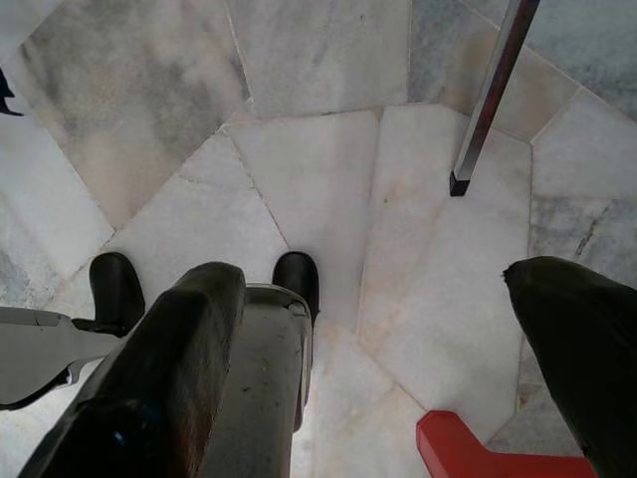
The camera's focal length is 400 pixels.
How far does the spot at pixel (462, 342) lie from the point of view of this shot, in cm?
Close to 63.0 centimetres.

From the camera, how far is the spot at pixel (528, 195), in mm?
Somewhere near 624 millimetres.

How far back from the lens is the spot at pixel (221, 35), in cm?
The depth is 62.3 centimetres.

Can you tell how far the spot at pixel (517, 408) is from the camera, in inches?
I'd estimate 24.8 inches.

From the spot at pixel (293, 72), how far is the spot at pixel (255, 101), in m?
About 0.074 metres.

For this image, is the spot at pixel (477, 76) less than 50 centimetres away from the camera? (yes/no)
no

